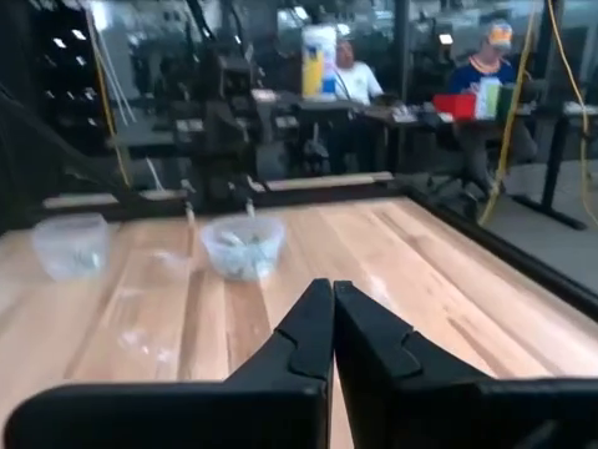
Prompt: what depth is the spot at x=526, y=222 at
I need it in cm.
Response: 271.8 centimetres

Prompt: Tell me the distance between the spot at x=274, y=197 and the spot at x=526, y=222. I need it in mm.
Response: 2525 millimetres

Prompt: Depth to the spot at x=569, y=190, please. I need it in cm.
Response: 325.8 centimetres

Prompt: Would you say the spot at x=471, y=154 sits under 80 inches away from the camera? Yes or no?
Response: no

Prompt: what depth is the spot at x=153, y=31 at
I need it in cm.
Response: 274.9 centimetres

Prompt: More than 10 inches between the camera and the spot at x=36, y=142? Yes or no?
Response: yes

